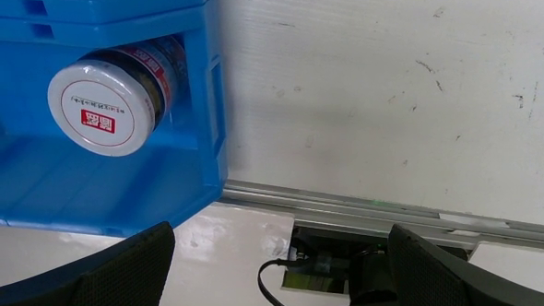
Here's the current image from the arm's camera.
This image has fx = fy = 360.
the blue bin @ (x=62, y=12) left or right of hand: Left.
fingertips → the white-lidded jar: 14cm.
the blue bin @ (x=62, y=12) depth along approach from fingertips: 9cm.
